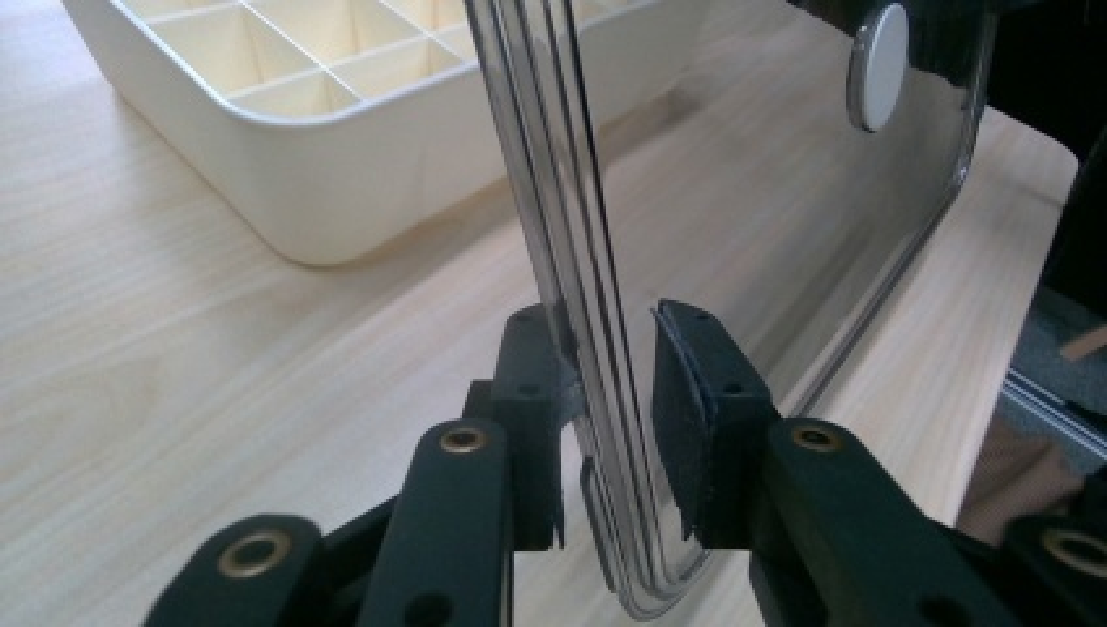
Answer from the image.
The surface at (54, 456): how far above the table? Roughly 0 millimeters
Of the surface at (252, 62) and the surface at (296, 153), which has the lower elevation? The surface at (252, 62)
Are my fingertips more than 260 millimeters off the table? No
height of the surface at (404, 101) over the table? Roughly 75 millimeters
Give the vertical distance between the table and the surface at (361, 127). Roughly 72 millimeters
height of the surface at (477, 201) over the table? Roughly 0 millimeters
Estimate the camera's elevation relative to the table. Roughly 195 millimeters
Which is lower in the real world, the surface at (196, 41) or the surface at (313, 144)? The surface at (196, 41)
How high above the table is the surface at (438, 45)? Roughly 47 millimeters
